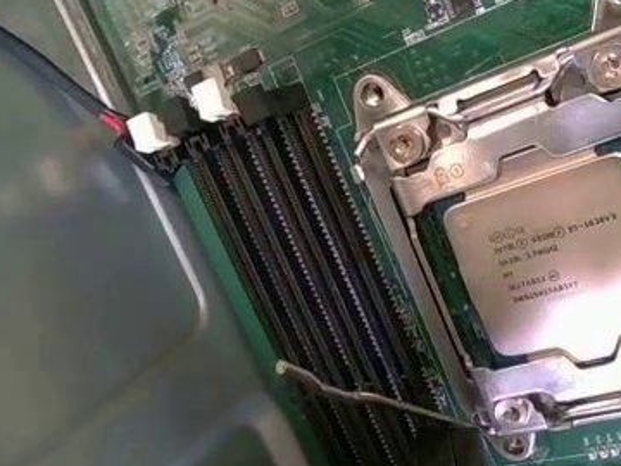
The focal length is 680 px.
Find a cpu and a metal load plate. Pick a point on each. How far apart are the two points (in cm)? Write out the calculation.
Cpu: at (570, 258), depth ≈ 14.7 cm
Metal load plate: at (425, 140), depth ≈ 15.0 cm
Gap across the image ≈ 4.1 cm
Depth gap = 15.0 − 14.7 = 0.3 cm
Distance = √(gap across the image² + depth gap²) = √(4.1² + 0.3²) = 4.1 cm
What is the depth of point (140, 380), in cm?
16.0
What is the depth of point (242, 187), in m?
0.171
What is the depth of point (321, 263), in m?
0.172
